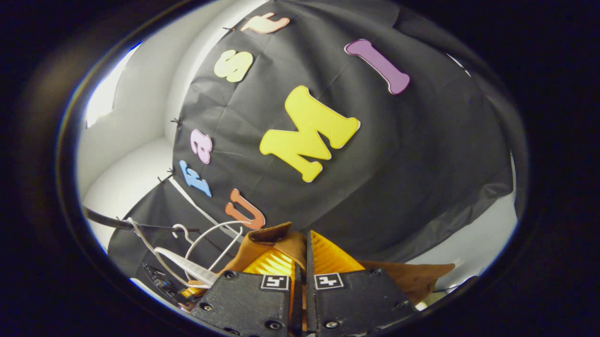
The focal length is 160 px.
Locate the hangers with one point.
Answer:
[187, 268]

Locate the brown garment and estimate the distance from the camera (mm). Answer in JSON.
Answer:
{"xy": [277, 237], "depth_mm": 122}

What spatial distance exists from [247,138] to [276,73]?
34.5 centimetres

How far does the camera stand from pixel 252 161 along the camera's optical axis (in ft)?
2.160

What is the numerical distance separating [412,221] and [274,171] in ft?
2.651

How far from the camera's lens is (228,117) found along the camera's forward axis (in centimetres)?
62.2

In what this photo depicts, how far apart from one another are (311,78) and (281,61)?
0.538 feet

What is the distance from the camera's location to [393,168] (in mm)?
524

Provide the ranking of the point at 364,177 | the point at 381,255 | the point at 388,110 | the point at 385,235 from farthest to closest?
the point at 381,255 → the point at 385,235 → the point at 364,177 → the point at 388,110

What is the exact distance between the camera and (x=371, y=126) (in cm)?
47.7

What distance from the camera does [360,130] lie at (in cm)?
49.3

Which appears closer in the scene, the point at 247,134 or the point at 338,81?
the point at 338,81

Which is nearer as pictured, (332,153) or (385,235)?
(332,153)

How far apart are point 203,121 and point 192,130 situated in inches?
5.35

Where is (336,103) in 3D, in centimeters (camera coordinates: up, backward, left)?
(26.1, -47.8, -12.9)

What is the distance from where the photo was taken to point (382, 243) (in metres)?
0.754

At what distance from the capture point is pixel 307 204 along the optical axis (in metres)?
0.663

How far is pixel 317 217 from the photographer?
68.0 cm

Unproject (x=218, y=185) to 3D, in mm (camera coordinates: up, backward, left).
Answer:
(-112, -793, 478)
